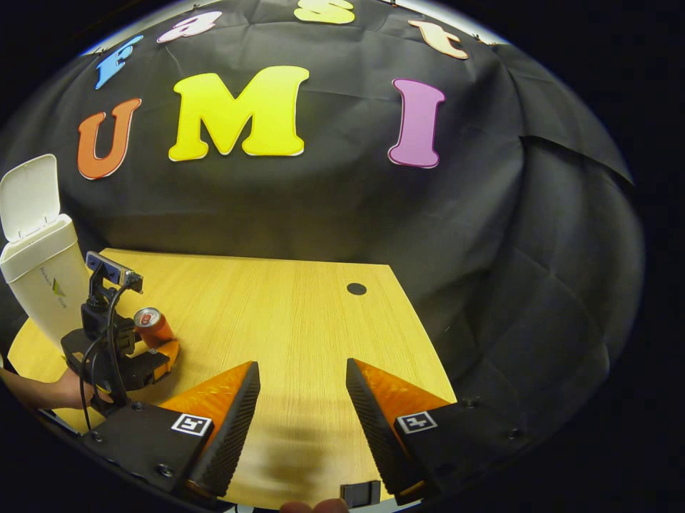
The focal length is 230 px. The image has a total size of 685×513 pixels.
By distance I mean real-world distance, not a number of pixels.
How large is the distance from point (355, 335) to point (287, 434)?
0.872ft

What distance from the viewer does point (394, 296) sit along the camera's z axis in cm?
59.8

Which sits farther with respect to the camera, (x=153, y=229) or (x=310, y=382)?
(x=153, y=229)

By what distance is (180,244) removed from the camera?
1.844 ft

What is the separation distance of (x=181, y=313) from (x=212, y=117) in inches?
21.02

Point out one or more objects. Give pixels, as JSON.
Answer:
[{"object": "bin", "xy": [42, 274]}]

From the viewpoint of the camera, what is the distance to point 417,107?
17.17 inches

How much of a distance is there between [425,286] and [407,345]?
381 mm

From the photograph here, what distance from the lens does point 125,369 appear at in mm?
137

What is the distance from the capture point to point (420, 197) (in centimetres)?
58.7

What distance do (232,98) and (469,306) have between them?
1.078m

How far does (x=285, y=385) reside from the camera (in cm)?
31.0

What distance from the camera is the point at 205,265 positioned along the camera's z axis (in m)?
0.585

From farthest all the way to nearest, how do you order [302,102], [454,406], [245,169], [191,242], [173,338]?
[191,242]
[245,169]
[302,102]
[173,338]
[454,406]

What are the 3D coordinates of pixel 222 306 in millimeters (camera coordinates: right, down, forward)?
(-268, 131, 455)

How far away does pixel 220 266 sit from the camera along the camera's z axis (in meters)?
0.597

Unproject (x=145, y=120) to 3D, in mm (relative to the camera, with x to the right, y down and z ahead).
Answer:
(-499, -438, 325)

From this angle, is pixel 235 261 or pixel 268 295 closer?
pixel 268 295
